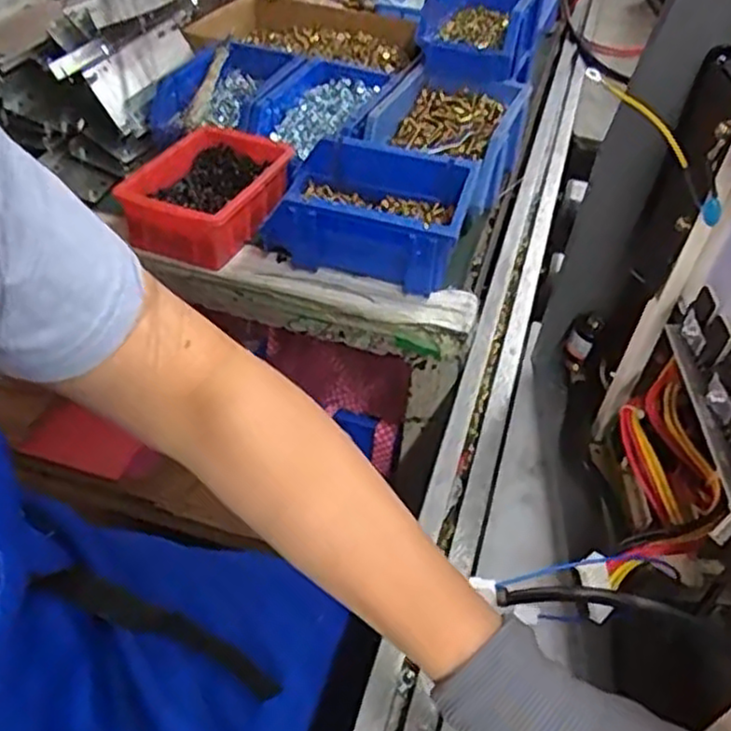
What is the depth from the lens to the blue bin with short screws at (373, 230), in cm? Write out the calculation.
Edge pixels: (268, 218), (467, 265)
Real size parallel to the image plane ≈ 17.0 cm
Size in the image = √((467 - 268)² + (265 - 218)²) = 204 px
Focal length ≈ 710 px
Depth = focal length · real size / size in the image = 710 · 17.0 / 204 = 59.2 cm
